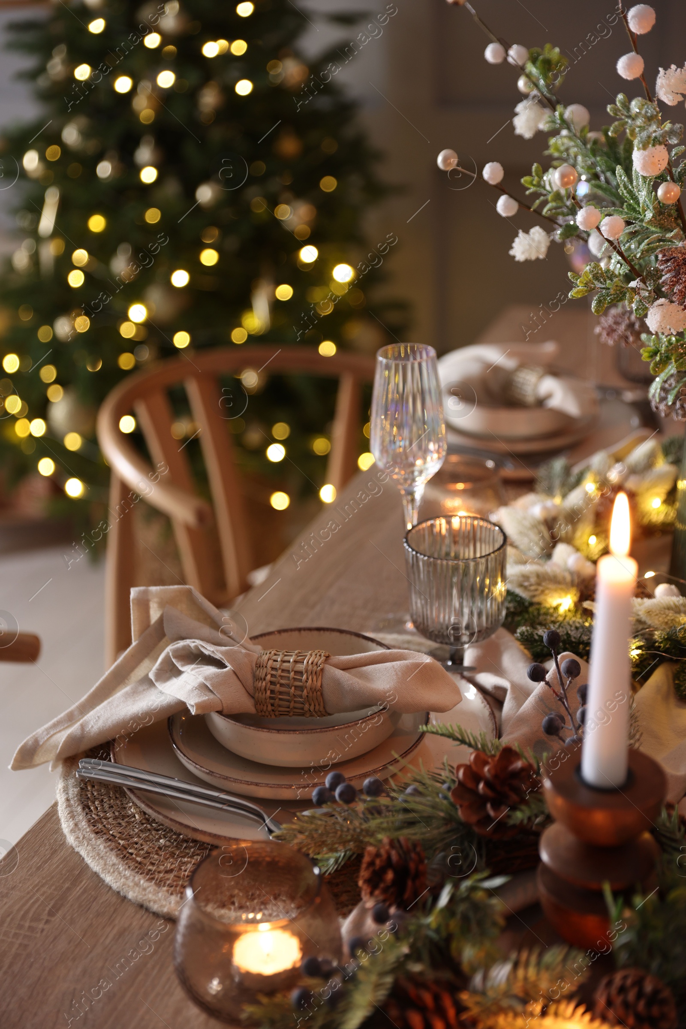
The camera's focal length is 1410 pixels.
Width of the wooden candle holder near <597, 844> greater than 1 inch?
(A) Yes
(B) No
A
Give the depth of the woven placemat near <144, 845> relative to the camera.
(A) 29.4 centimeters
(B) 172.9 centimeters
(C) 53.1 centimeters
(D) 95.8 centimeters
D
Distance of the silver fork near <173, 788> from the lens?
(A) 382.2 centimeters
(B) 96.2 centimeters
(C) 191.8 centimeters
B
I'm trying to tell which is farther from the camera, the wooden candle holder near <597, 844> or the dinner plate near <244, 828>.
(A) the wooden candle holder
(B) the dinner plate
B
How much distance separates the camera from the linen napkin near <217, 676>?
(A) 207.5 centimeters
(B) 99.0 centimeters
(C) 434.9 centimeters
B
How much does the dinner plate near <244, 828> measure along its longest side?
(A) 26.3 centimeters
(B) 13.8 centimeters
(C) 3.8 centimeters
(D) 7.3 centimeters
A
